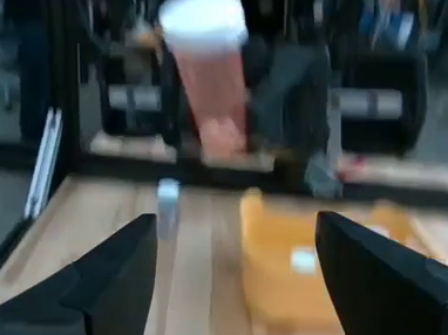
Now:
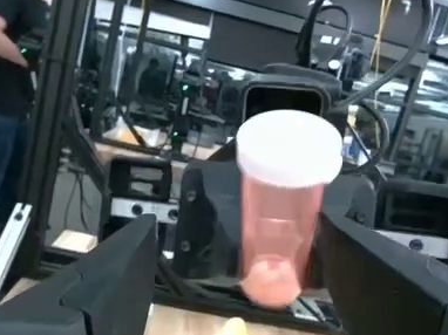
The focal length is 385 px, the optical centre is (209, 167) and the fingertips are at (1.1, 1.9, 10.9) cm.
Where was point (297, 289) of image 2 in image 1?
[241, 140]
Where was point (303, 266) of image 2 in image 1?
[242, 119]
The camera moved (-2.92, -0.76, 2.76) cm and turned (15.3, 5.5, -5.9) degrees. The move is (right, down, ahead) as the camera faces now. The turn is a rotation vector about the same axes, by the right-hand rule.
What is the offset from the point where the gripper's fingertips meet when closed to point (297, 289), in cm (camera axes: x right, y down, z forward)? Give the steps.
In image 1: (241, 140)
Lens distortion: small
Without the rotation = (241, 140) rotated by (-15.3, -5.5, 5.9) degrees = (201, 245)
Disparity in x = 201 - 297 = -96 px
Pixels from centre = 201 - 209 = -8 px
Depth = (focal length * move right - pixels from centre * move ahead) / disparity = (385 * (-2.92) - (-8) * 2.76) / (-96) = (-1124.2 - (-22.08)) / (-96) = -1102.12 / (-96) = 11.5 cm
Right of the camera = (x - centre x) * depth / focal length = (297 - 209) * 11.5 / 385 = 2.6 cm
Down from the camera = (y - centre y) * depth / focal length = (289 - 167) * 11.5 / 385 = 3.6 cm
Offset = (right, down, depth) - fingertips = (2.6, 3.6, 11.5) - (1.1, 1.9, 10.9) = (1.5, 1.7, 0.6) cm
Between the fingers? no
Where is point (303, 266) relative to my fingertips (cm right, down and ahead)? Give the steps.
In image 1: (242, 119)
Lens distortion: small
Without the rotation = (242, 119) rotated by (-15.3, -5.5, 5.9) degrees = (204, 224)
Disparity in x = 204 - 303 = -99 px
Pixels from centre = 204 - 209 = -5 px
Depth = (focal length * move right - pixels from centre * move ahead) / disparity = (385 * (-2.92) - (-5) * 2.76) / (-99) = (-1124.2 - (-13.8)) / (-99) = -1110.4 / (-99) = 11.2 cm
Right of the camera = (x - centre x) * depth / focal length = (303 - 209) * 11.2 / 385 = 2.7 cm
Down from the camera = (y - centre y) * depth / focal length = (266 - 167) * 11.2 / 385 = 2.9 cm
Offset = (right, down, depth) - fingertips = (2.7, 2.9, 11.2) - (1.1, 1.9, 10.9) = (1.6, 1.0, 0.3) cm
Between the fingers? maybe
